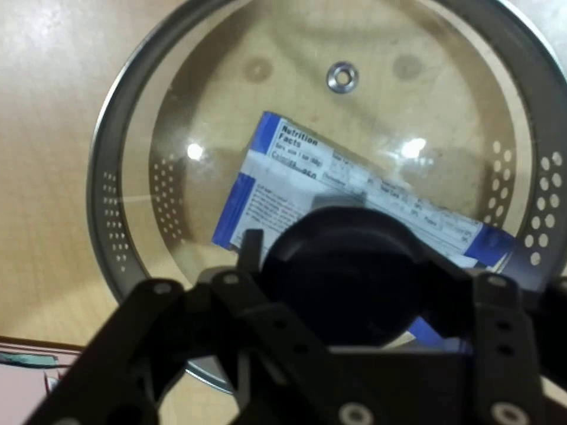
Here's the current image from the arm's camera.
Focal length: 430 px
Which lies at the greater depth: the point at (41, 297) or the point at (149, 390)?
the point at (41, 297)
Which lies at the greater depth: the point at (481, 274) or the point at (18, 241)?
the point at (18, 241)
Which lies at the greater depth: the point at (563, 108) or the point at (338, 267)?
the point at (563, 108)
Please report the distance between the lens and the point at (26, 18). Give it in inches.
7.7 in
What's the spatial distance between the point at (563, 108) and the point at (338, 267) (inches)?
5.3 in
From the point at (41, 297), how far is the point at (481, 274) (inches)?
9.5 in
What's the length of the vector from the point at (149, 390) to the point at (18, 241) (inches)?
7.5 in
